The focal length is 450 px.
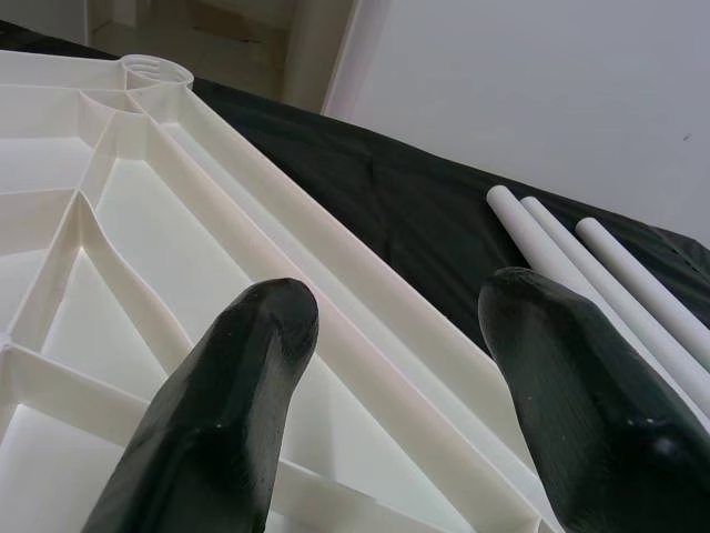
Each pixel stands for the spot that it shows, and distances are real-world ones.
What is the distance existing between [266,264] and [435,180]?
24.8cm

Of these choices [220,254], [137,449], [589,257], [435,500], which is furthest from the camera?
[589,257]

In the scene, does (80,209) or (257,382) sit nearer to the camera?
(257,382)

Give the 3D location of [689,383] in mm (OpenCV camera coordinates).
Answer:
(206, 73, 278)

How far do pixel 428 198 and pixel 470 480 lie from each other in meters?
0.267

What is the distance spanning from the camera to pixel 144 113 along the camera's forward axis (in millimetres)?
262

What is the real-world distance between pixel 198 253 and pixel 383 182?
0.199m

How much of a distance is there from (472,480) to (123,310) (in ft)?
0.475

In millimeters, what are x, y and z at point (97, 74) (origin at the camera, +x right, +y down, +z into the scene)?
(-166, -121, 279)

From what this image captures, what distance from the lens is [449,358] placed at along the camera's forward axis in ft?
0.686

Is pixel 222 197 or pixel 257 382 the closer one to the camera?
pixel 257 382

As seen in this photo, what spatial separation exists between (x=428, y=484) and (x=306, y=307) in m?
0.110

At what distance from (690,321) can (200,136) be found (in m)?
0.403

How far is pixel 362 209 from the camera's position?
0.334m

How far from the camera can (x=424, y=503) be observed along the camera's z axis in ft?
0.526

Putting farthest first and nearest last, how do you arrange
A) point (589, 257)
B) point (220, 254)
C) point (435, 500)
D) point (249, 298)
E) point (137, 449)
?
point (589, 257) > point (220, 254) > point (435, 500) > point (249, 298) > point (137, 449)

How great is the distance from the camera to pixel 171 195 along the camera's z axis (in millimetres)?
254

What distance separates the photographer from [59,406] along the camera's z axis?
0.133 meters

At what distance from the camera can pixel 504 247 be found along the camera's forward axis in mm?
372

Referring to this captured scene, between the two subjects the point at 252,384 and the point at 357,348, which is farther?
the point at 357,348

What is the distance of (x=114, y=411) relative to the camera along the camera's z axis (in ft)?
0.431

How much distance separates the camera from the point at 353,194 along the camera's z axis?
1.142 ft

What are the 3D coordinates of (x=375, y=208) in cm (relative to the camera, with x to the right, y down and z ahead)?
(1.1, -4.4, 34.1)
